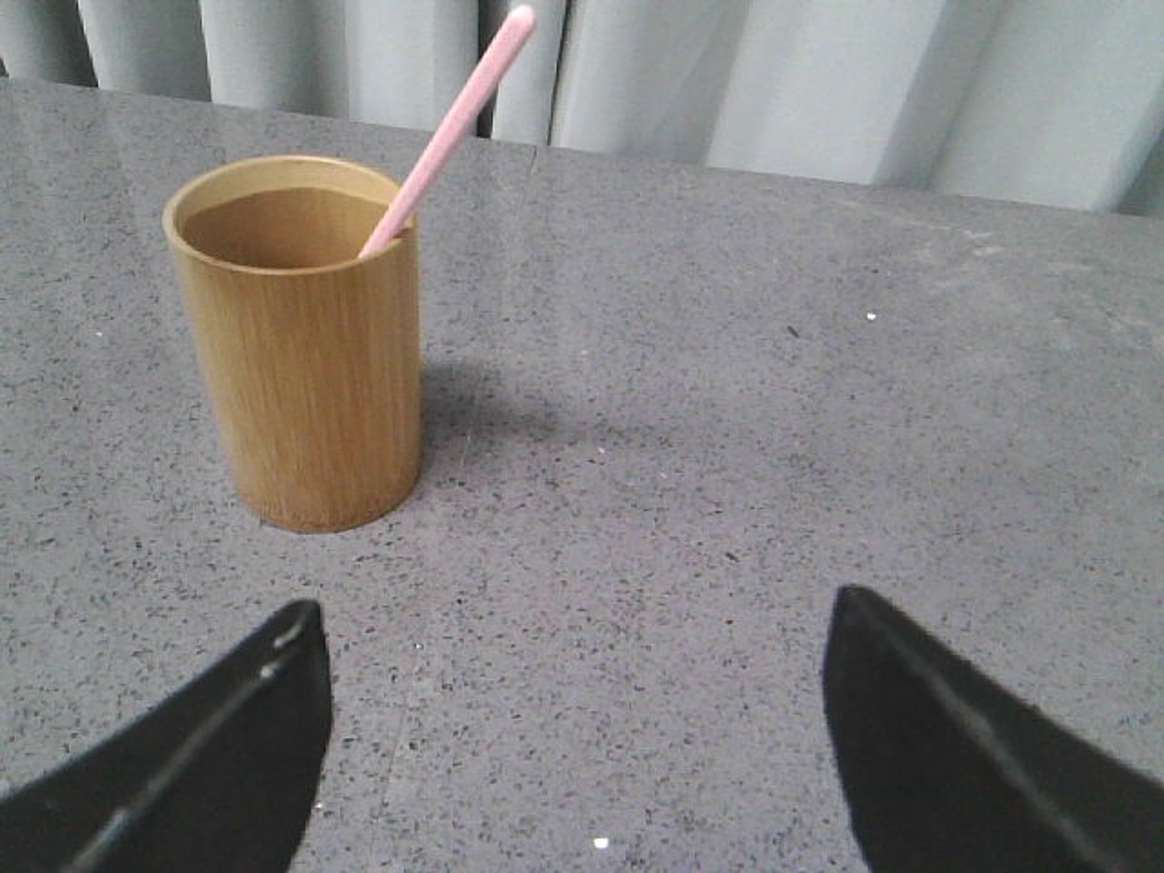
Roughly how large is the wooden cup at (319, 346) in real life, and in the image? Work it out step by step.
Physical size ≈ 14.6 cm
Opposite edges: (272, 157), (364, 522)
Size in pixels = √((364 - 272)² + (522 - 157)²) = 376 px
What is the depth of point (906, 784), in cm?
9.1
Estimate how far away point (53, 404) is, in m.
0.409
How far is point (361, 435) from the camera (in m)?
0.337
